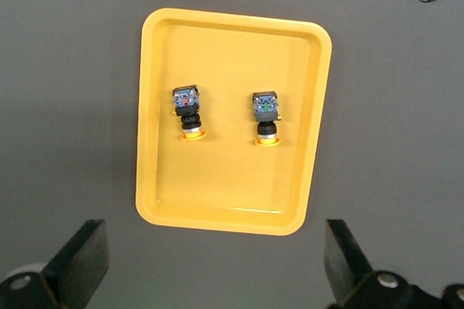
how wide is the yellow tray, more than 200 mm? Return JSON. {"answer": true}
